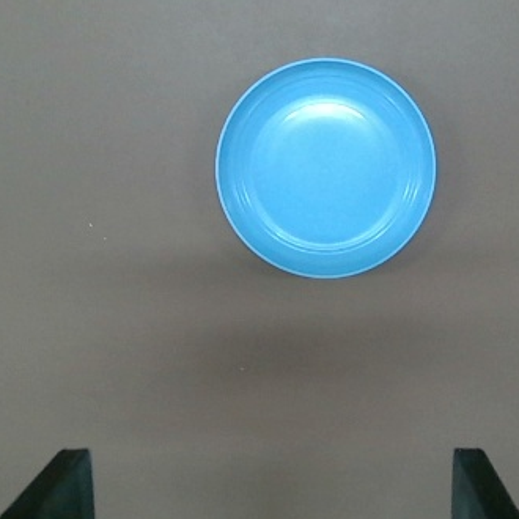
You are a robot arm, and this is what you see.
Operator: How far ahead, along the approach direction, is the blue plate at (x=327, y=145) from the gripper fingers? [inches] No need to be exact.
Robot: Around 16 inches to go.
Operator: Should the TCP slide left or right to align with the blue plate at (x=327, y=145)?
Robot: Right, no doubt.
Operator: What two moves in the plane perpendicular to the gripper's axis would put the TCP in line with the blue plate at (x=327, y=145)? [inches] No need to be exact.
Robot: It's 1 inch right and 4 inches up in the gripper's frame.
